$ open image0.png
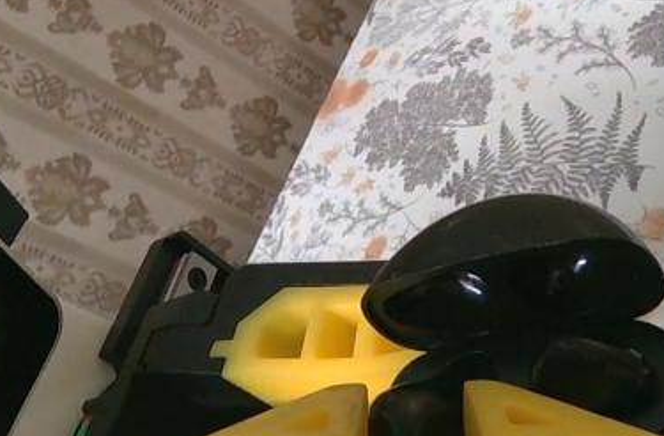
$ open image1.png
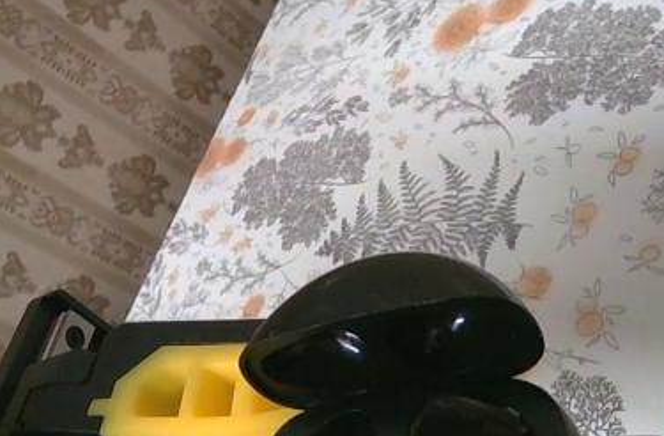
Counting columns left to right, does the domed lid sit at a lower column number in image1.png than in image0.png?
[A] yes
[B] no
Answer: A
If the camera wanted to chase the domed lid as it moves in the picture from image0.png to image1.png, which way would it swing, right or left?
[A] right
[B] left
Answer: B
